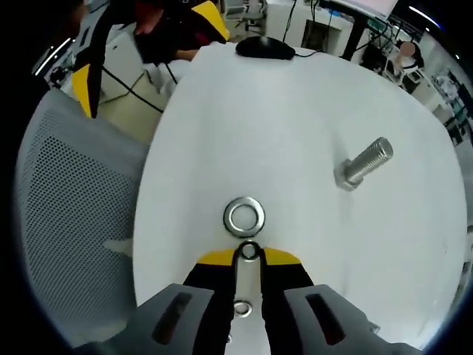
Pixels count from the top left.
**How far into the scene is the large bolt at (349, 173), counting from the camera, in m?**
Around 0.124m.

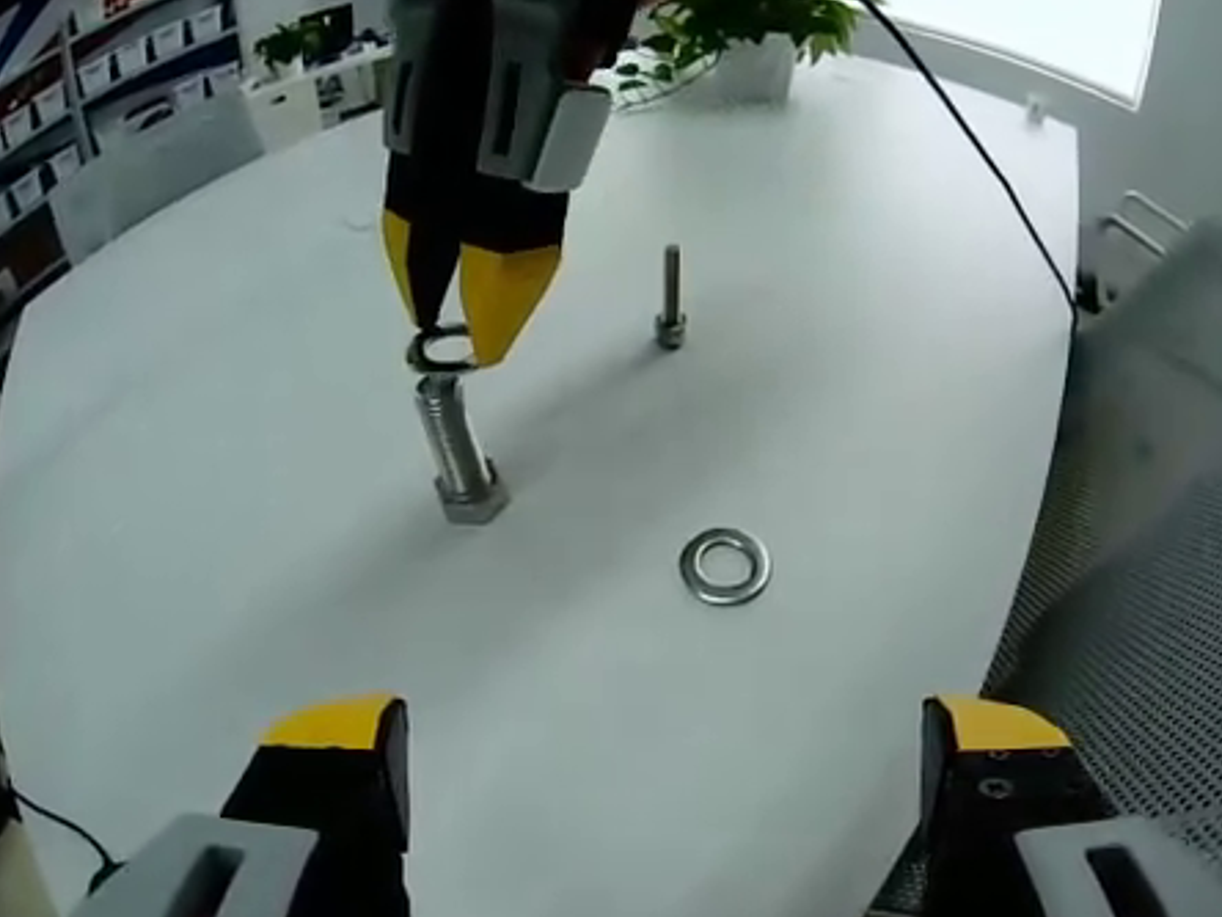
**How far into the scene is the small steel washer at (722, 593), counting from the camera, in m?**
Around 0.223m.

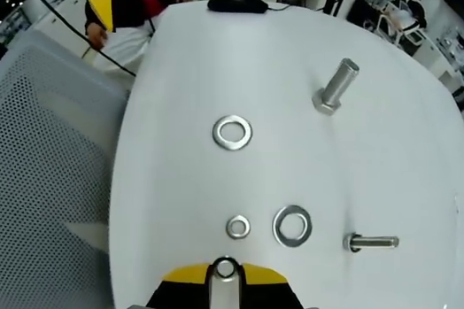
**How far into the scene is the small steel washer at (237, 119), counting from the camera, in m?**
Around 0.170m.

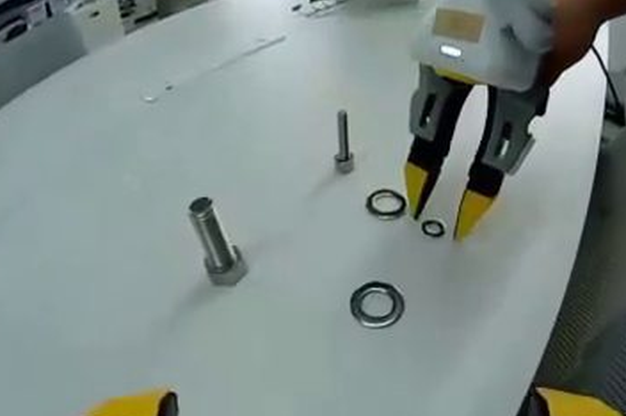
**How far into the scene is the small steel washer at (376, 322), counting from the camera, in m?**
Around 0.243m.

